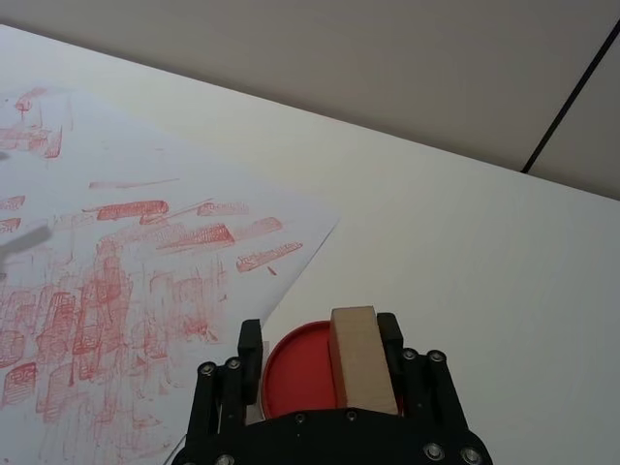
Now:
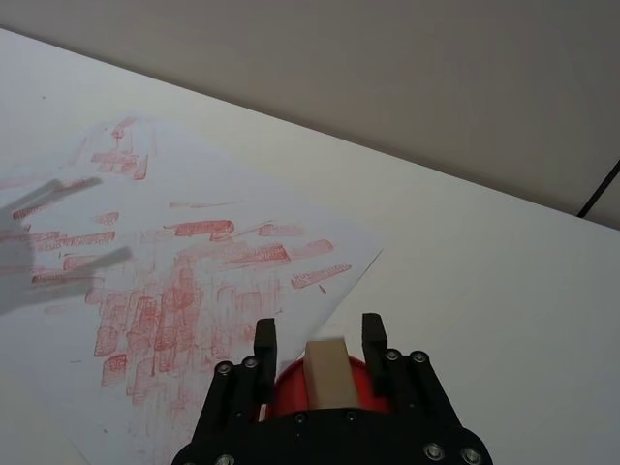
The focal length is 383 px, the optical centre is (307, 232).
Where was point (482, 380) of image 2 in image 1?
[447, 356]
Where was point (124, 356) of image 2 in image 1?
[33, 365]
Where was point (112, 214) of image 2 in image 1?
[17, 198]
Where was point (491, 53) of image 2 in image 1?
[441, 11]
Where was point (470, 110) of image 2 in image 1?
[420, 76]
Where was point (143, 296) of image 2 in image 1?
[58, 292]
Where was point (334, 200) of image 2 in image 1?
[281, 174]
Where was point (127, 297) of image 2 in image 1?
[37, 294]
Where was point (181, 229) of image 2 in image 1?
[104, 212]
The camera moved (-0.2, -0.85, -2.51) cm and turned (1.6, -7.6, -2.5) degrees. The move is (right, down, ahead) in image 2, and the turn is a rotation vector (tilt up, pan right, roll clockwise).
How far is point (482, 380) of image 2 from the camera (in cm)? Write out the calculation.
Match in image 1: (447, 356)
Lens distortion: small
Corrected for the turn = (447, 356) rotated by (-1.6, 7.6, 2.5) degrees = (503, 383)
Disparity in x = 503 - 482 = 21 px
Pixels from centre = 503 - 307 = 196 px
Depth = (focal length * move right - pixels from centre * move ahead) / disparity = (383 * (-0.2) - 196 * (-2.51)) / 21 = (-76.6 - (-491.96)) / 21 = 415.36 / 21 = 19.8 cm
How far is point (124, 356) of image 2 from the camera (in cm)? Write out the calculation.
Match in image 1: (33, 365)
Lens distortion: small
Corrected for the turn = (33, 365) rotated by (-1.6, 7.6, 2.5) degrees = (96, 356)
Disparity in x = 96 - 124 = -28 px
Pixels from centre = 96 - 307 = -211 px
Depth = (focal length * move right - pixels from centre * move ahead) / disparity = (383 * (-0.2) - (-211) * (-2.51)) / (-28) = (-76.6 - 529.61) / (-28) = -606.21 / (-28) = 21.7 cm
